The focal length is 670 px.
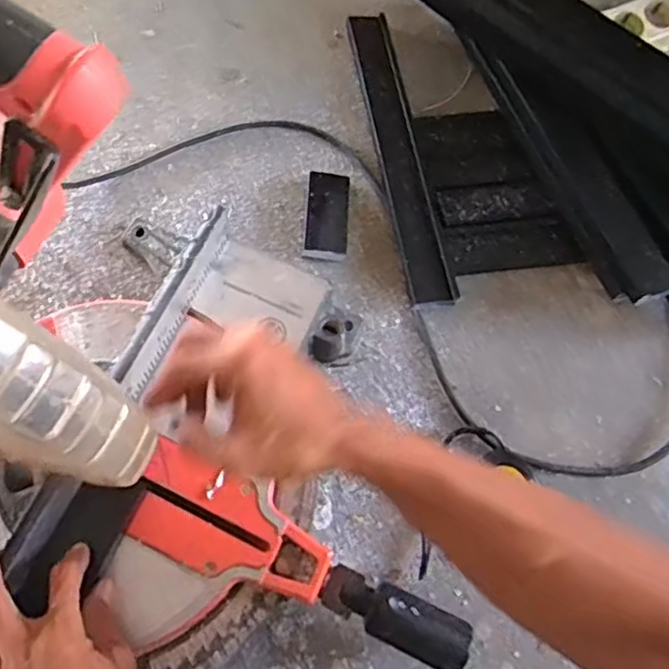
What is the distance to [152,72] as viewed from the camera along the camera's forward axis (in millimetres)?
735

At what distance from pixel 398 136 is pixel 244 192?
17.7 centimetres

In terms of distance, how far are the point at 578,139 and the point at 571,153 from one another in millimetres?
17

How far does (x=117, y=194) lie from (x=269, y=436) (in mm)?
397

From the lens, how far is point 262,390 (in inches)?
15.91

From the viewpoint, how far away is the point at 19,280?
63.9cm

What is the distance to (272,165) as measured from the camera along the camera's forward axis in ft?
2.33

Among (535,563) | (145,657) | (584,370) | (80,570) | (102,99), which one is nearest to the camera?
(102,99)

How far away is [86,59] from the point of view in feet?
0.70

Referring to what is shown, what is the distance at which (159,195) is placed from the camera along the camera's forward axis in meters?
0.69

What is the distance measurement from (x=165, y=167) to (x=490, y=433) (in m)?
0.42

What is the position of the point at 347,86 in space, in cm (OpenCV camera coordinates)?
(1.4, -28.7, 74.0)

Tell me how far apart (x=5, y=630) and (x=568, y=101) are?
658 mm

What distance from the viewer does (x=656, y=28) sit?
0.75m

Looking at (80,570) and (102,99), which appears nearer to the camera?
(102,99)

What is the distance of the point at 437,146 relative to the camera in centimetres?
72.6

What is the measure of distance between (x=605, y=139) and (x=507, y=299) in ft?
0.62

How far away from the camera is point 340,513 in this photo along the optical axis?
604mm

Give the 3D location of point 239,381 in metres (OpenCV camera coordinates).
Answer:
(-0.058, 0.025, 0.404)

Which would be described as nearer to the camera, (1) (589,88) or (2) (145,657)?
(2) (145,657)

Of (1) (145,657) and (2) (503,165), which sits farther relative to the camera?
(2) (503,165)

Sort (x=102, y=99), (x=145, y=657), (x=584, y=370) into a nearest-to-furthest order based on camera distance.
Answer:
(x=102, y=99) → (x=145, y=657) → (x=584, y=370)

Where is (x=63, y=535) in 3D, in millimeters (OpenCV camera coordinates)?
(-194, 138, 488)
